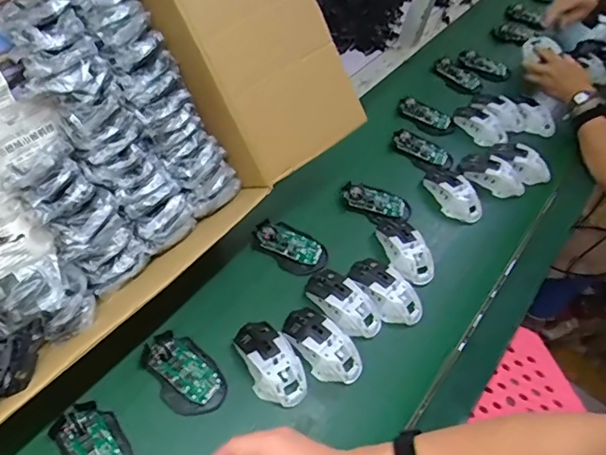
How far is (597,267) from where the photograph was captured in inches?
48.10

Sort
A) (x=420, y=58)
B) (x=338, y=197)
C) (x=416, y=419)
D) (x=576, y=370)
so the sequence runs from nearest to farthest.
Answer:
(x=416, y=419) < (x=338, y=197) < (x=420, y=58) < (x=576, y=370)

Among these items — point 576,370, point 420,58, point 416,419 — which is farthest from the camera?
point 576,370

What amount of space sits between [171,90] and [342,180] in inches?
13.98

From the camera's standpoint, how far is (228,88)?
74.5 cm

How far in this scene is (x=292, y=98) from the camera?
0.74m

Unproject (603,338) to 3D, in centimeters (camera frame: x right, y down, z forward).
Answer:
(83.2, 30.9, 147.5)

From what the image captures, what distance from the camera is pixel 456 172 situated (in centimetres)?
91.4

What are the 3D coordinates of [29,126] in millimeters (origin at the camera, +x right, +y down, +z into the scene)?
(-304, -112, 546)

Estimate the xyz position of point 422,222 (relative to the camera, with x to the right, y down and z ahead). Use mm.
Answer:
(196, -9, 850)

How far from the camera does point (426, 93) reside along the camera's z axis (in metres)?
1.03

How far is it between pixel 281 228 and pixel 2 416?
44.7cm

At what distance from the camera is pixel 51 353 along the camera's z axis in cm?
49.8

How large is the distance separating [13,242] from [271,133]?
15.63 inches

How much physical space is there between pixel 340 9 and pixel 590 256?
79.5 centimetres

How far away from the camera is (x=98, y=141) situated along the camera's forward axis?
55.0 centimetres

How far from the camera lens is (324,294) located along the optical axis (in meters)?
0.71

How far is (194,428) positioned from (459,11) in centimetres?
113.8

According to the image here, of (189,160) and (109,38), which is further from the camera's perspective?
(189,160)

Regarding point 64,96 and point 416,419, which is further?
point 416,419

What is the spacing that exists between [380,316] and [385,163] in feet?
1.00

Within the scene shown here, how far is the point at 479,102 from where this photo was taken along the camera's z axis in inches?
40.63

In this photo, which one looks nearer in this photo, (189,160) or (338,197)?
(189,160)
